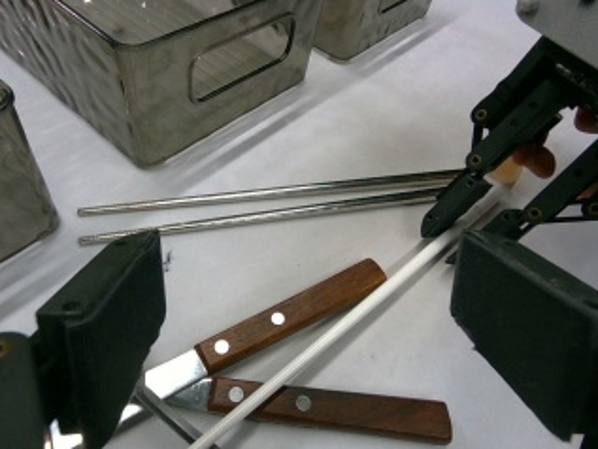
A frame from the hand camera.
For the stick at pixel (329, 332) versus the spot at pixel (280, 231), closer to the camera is the stick at pixel (329, 332).
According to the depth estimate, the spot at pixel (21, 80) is 25.5 centimetres from the camera.
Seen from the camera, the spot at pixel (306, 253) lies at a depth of 21.5 centimetres.
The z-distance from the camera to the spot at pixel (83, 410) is 6.3 centimetres.
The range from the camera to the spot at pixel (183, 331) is 17.8 centimetres.
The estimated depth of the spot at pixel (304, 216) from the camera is 23.0 centimetres.
